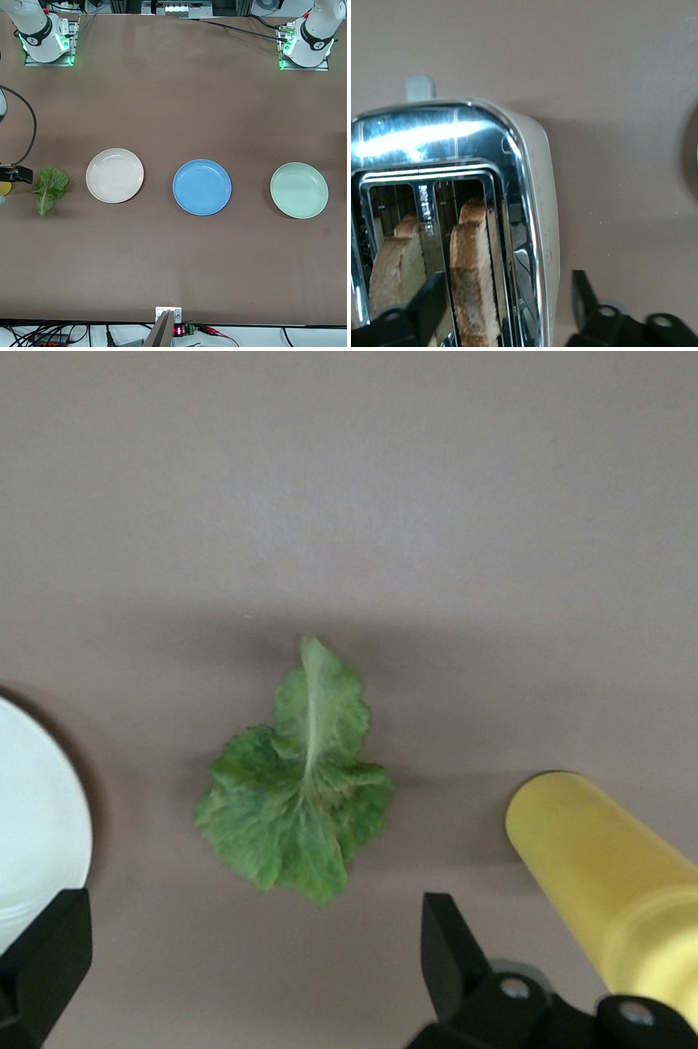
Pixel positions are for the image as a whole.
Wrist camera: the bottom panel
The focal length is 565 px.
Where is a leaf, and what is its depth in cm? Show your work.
Pixel: (298, 787)
Edge pixels: (242, 875), (367, 705)
Apparent size = √((367 - 242)² + (875 - 705)²) = 211 px
Real size ≈ 14.3 cm
Depth = focal length × real size / apparent size = 565 × 14.3 / 211 = 38.3 cm
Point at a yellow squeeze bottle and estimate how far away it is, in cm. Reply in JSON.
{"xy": [616, 890], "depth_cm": 24.2}
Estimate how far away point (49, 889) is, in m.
0.39
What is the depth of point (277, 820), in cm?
36.5
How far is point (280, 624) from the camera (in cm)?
35.0
